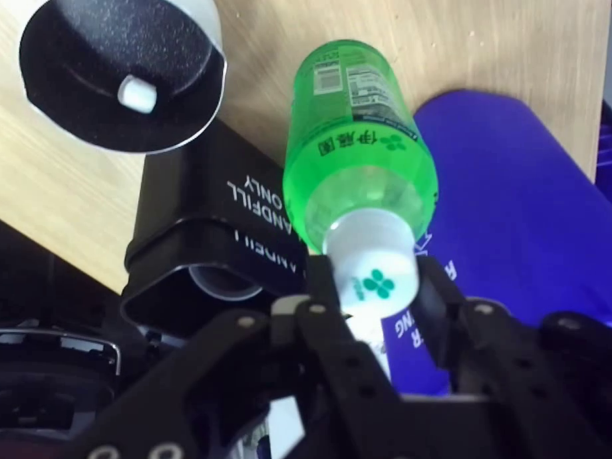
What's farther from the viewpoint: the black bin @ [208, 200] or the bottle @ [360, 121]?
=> The black bin
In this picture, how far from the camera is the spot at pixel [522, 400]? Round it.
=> Around 9 cm
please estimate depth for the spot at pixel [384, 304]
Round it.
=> Around 16 cm
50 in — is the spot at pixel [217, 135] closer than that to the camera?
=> Yes
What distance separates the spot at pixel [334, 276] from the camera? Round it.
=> Around 16 cm
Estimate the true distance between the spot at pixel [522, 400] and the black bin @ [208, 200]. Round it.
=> Around 36 cm
